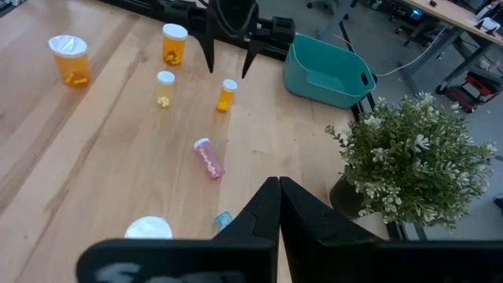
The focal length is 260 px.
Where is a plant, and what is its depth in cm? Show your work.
Position in the image: (416, 169)
Endpoints: (396, 105), (446, 227)
Apparent size = sqrt((446 - 396)^2 + (227 - 105)^2) = 132 px
Real size ≈ 15.3 cm
Depth = focal length * real size / apparent size = 260 * 15.3 / 132 = 30.1 cm
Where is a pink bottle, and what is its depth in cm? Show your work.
Position in the image: (203, 148)
Endpoints: (199, 140), (218, 177)
Apparent size = sqrt((218 - 199)^2 + (177 - 140)^2) = 42 px
Real size ≈ 6.3 cm
Depth = focal length * real size / apparent size = 260 * 6.3 / 42 = 39.0 cm
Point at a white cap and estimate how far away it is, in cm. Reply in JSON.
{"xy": [67, 45], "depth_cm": 36.2}
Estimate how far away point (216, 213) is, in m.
0.355
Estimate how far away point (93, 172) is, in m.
0.332
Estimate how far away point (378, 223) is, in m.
0.438
